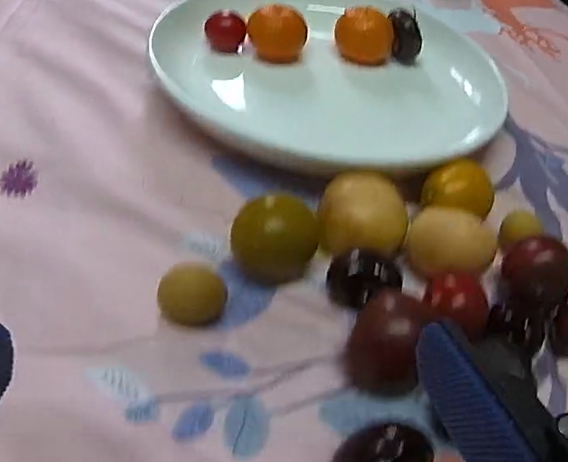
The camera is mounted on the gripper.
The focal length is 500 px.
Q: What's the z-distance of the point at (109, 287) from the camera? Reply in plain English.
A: Maybe 21.7 cm.
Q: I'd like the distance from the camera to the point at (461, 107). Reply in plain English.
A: I'd say 34.1 cm.
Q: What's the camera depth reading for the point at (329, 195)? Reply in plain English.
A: Around 24.0 cm.
